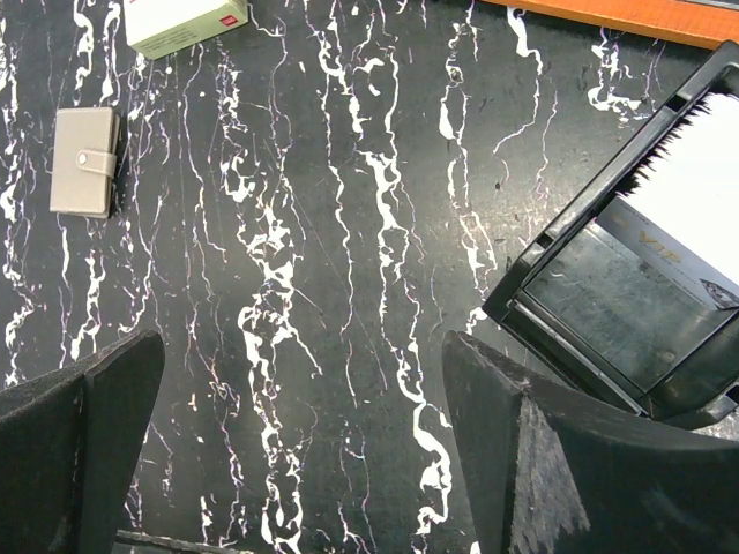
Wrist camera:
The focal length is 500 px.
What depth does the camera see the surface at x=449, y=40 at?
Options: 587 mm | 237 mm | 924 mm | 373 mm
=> 373 mm
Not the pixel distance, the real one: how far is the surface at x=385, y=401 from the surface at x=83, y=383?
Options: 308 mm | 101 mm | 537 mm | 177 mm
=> 308 mm
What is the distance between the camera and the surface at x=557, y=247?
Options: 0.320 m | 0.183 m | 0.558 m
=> 0.320 m
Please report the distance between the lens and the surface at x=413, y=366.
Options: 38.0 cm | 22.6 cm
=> 38.0 cm
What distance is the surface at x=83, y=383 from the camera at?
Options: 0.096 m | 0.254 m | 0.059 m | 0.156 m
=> 0.096 m
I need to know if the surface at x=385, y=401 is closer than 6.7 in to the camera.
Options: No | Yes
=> No
